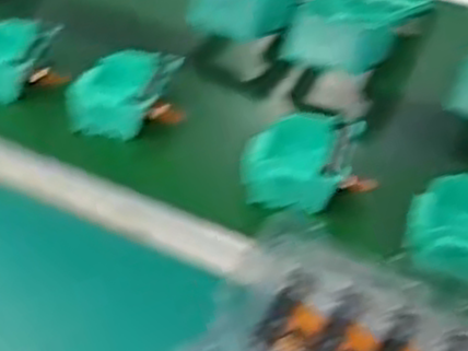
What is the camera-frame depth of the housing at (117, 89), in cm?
73.3
